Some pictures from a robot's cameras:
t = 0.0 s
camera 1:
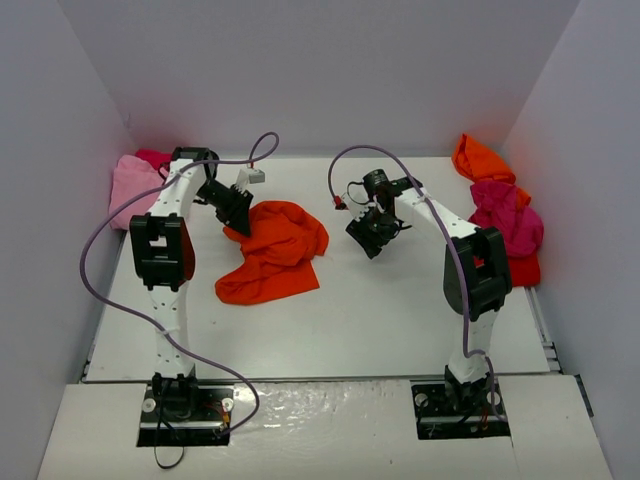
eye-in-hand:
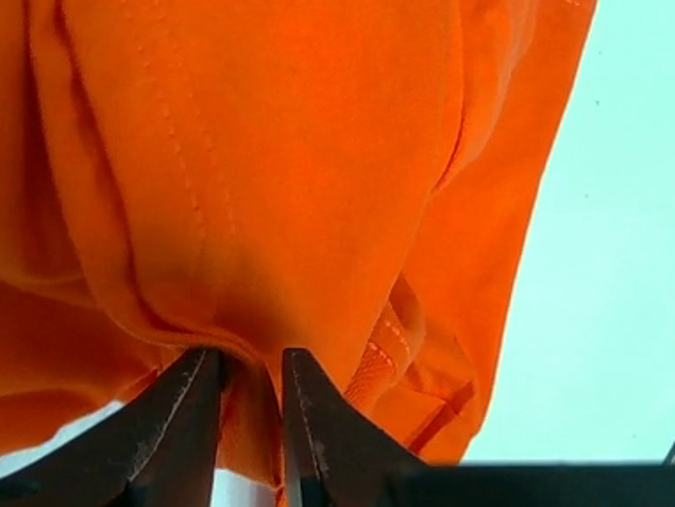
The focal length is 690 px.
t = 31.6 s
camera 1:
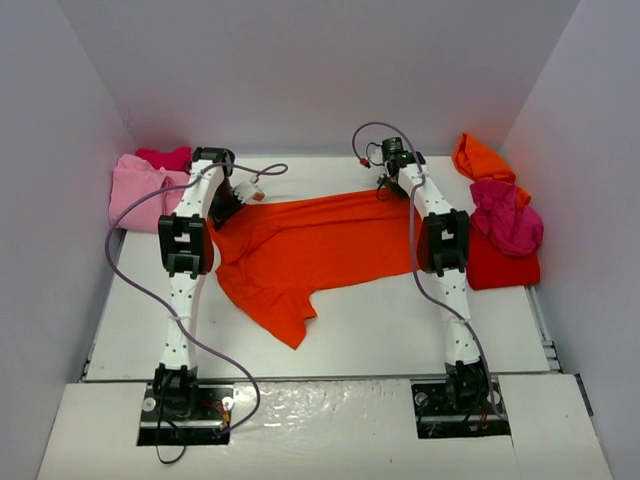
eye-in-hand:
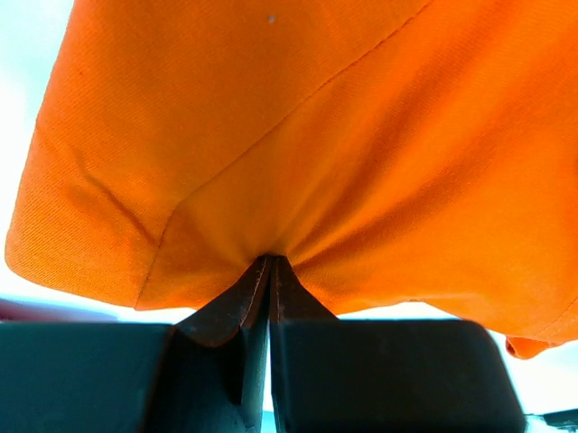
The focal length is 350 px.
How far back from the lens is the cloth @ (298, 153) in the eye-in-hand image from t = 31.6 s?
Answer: About 11.1 cm.
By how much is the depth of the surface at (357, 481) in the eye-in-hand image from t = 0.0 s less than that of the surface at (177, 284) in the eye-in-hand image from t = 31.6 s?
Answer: 5.8 cm.
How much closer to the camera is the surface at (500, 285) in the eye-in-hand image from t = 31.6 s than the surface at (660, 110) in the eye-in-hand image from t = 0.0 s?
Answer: 16.3 cm.
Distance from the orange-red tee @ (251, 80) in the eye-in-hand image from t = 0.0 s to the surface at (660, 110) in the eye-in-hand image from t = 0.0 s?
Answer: About 24.8 cm.
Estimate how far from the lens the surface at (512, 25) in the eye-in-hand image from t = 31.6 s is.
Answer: About 9.6 cm.
